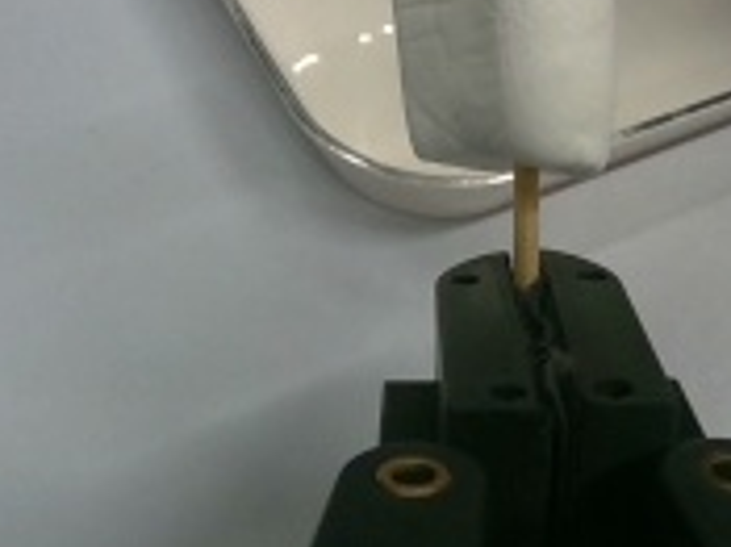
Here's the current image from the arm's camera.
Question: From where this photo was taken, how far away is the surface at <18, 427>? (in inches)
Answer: 5.8

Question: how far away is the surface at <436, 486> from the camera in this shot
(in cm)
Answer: 7.0

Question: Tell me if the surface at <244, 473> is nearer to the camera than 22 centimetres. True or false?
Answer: True

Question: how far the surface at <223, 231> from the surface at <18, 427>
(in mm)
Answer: 48

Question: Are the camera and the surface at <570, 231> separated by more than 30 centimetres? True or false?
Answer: False

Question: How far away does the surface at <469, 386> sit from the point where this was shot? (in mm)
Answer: 80

